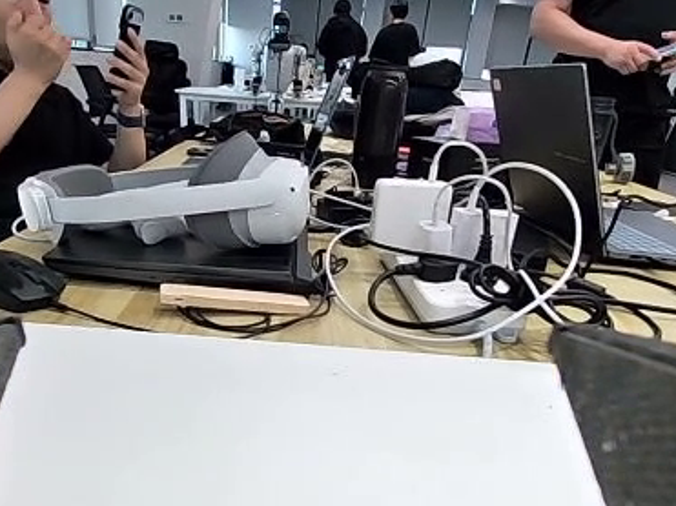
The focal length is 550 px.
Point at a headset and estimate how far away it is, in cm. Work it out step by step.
Position in the image: (243, 197)
Opposite edges: (21, 210), (306, 184)
Size in pixels = sqrt((306 - 21)**2 + (210 - 184)**2) = 286 px
Real size ~ 28.4 cm
Distance from the camera = focal length * real size / size in pixels = 550 * 28.4 / 286 = 54.6 cm
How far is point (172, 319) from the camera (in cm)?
48.3
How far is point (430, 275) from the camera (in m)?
0.52
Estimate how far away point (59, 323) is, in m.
0.46
